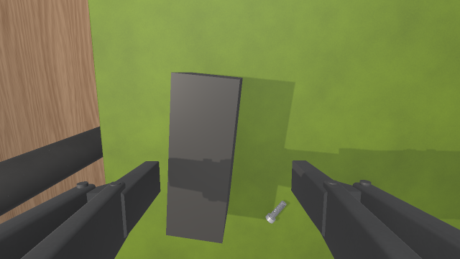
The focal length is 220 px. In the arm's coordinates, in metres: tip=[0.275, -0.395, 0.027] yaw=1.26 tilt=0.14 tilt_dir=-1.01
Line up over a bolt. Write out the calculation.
Bolt: pixel (275, 212)
Where the gripper would land: (227, 170)
Offset right in the picture ~ 0.042 m
Offset up in the picture ~ -0.066 m
Picture right, in the arm's axes = (cos(yaw), sin(yaw)) = (cos(1.26), sin(1.26)) = (0.306, 0.952)
Picture up, in the arm's axes = (-sin(yaw), cos(yaw)) = (-0.952, 0.306)
Move = offset right * picture right + offset up * picture up = 0.042 * (0.306, 0.952) + (-0.066) * (-0.952, 0.306) = (0.076, 0.020) m
Goal = tip + move = (0.275, -0.395) + (0.076, 0.020) = (0.351, -0.375) m
Length of the move = sqrt(0.076**2 + 0.020**2) = 0.079 m
Lined up before the move (within 0.02 m)? 0.079 >= 0.02, so no
